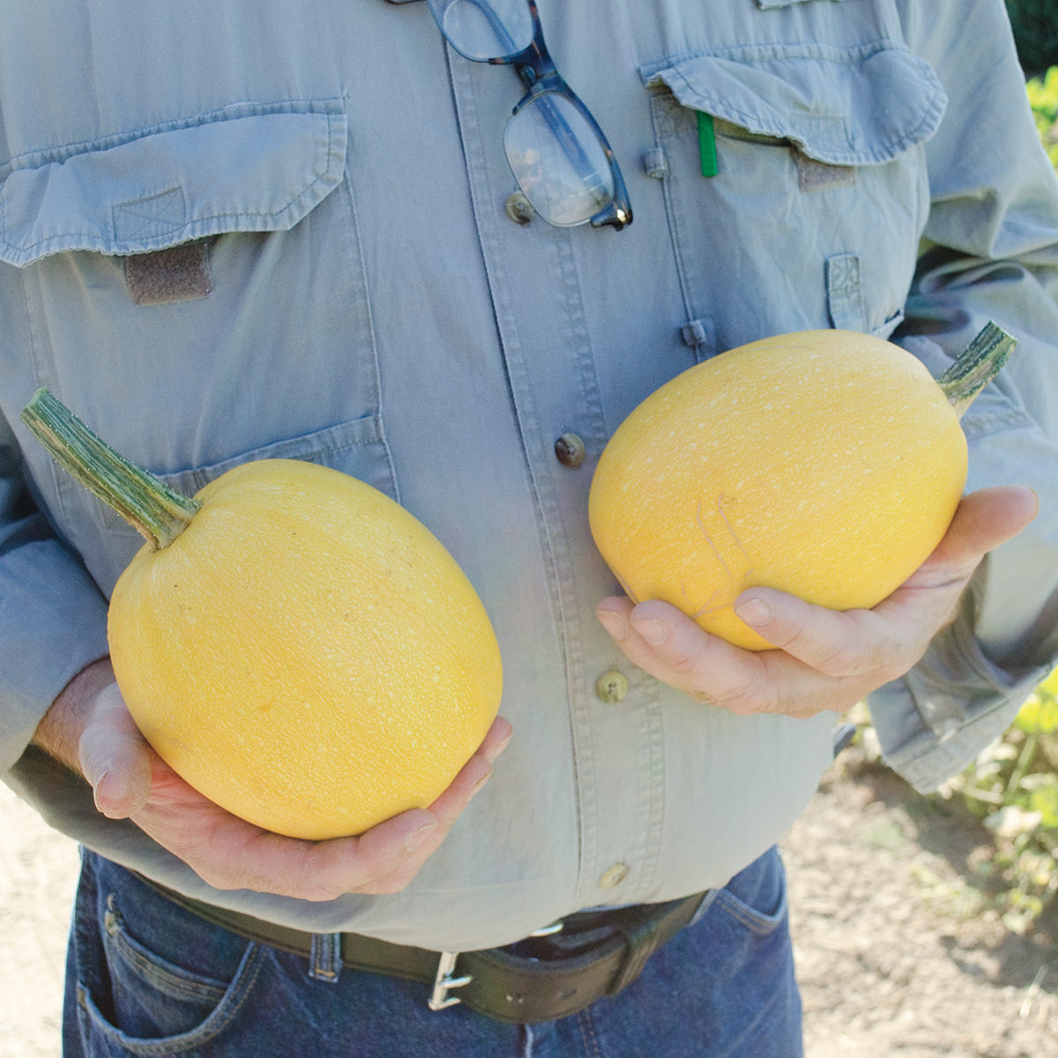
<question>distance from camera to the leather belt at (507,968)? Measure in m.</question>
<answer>0.653 metres.</answer>
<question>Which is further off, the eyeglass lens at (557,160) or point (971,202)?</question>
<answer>Point (971,202).</answer>
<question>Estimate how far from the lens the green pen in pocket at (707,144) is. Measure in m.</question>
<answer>0.613 metres.</answer>
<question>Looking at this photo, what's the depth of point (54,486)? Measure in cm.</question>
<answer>61.2 centimetres.</answer>
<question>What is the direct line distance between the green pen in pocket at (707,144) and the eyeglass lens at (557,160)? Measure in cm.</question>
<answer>7.3 centimetres.</answer>
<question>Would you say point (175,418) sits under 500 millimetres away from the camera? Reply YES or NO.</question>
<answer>NO.</answer>
